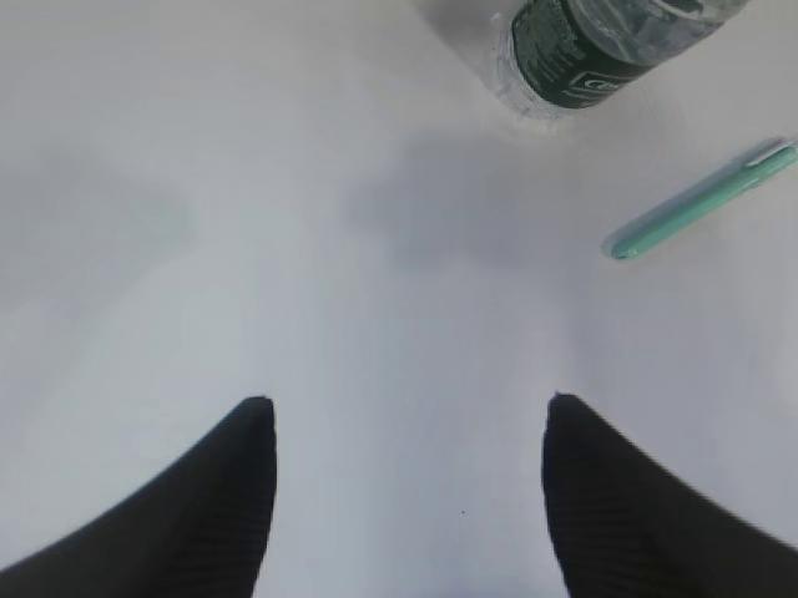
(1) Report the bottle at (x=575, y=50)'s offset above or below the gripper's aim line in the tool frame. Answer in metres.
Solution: It's 0.070 m up in the gripper's frame.
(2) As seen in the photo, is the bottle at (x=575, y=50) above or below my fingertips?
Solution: The bottle at (x=575, y=50) appears above the fingertips in the photo.
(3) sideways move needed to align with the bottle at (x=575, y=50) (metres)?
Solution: Best guess: 0.068 m right.
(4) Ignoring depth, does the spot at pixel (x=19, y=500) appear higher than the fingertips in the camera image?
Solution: No.
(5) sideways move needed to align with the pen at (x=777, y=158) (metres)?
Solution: Best guess: 0.200 m right.
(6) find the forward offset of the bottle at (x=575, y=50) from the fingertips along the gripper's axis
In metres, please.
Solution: About 0.165 m along the axis.
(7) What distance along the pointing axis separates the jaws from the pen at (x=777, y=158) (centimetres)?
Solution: 23.5 cm forward.
